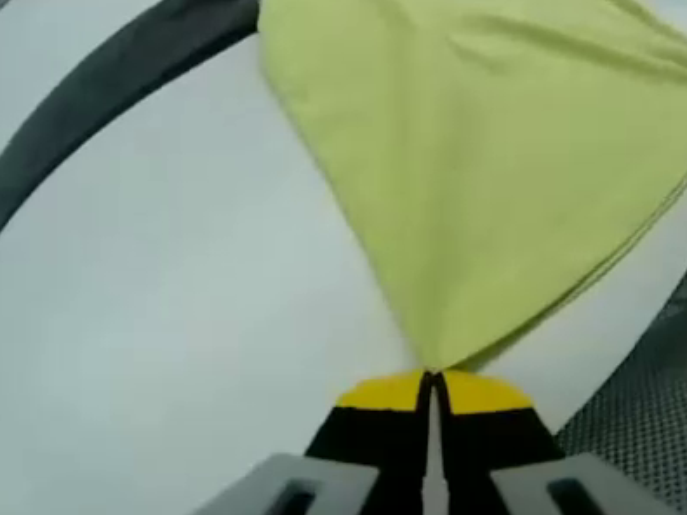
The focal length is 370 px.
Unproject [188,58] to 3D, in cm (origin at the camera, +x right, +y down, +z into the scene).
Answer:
(-11.4, -12.8, 20.9)

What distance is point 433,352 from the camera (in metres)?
0.138

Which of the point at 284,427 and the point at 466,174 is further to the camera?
the point at 466,174

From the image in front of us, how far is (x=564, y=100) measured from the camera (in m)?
0.171

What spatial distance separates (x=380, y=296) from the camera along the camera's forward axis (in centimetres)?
14.8

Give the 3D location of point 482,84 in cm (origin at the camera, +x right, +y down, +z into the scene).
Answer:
(7.5, -9.7, 17.7)

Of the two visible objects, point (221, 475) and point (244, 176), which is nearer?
point (221, 475)

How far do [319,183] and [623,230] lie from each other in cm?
15.3

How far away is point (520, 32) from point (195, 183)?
222 mm

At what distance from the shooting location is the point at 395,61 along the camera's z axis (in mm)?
186

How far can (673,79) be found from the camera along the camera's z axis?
170mm

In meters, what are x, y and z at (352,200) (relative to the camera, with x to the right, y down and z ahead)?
(0.004, -0.025, 0.163)

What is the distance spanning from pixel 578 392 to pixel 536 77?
0.177 metres

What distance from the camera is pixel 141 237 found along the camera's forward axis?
0.169 m

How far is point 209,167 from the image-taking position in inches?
6.97

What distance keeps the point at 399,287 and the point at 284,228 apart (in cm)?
5.7

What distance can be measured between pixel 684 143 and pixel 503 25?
15.2 centimetres

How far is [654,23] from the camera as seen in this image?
0.624 feet

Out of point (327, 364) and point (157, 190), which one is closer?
point (327, 364)

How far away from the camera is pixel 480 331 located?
0.139m

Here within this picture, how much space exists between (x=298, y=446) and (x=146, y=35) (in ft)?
0.991
